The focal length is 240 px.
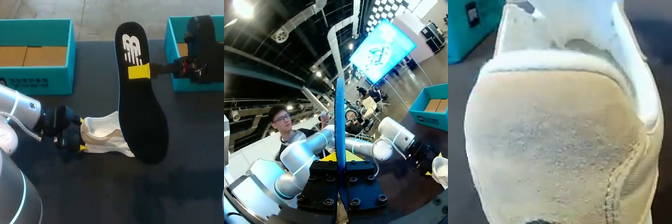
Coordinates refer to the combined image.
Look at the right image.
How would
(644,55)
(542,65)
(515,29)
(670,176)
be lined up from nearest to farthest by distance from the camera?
(542,65), (515,29), (670,176), (644,55)

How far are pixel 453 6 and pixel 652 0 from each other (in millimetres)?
700

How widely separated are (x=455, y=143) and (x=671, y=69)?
28.5 centimetres

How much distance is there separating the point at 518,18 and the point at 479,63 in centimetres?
27.5

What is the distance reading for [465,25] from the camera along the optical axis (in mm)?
431

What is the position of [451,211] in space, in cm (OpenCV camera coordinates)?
(-8.5, 7.4, 15.8)

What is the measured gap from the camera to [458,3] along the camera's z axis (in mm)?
398

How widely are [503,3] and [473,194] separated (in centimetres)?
62.9

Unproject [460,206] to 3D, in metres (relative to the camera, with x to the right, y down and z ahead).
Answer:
(-0.078, 0.071, 0.161)

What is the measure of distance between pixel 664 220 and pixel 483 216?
12.7 centimetres

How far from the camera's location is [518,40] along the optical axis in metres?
0.140

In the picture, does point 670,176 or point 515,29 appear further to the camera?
point 670,176

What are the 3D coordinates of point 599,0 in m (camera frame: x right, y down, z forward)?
(0.028, -0.084, 0.161)

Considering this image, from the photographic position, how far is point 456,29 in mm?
398

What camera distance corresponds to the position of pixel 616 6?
149 mm

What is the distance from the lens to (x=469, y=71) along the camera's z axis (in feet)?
1.211

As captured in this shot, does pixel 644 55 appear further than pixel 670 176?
Yes

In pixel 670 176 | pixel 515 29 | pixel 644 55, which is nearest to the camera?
pixel 515 29

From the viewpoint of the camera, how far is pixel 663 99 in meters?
0.241

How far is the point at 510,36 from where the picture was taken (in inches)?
5.19

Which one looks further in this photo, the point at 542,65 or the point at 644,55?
the point at 644,55

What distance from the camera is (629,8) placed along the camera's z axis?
644 mm

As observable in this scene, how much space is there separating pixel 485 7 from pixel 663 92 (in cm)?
46.9
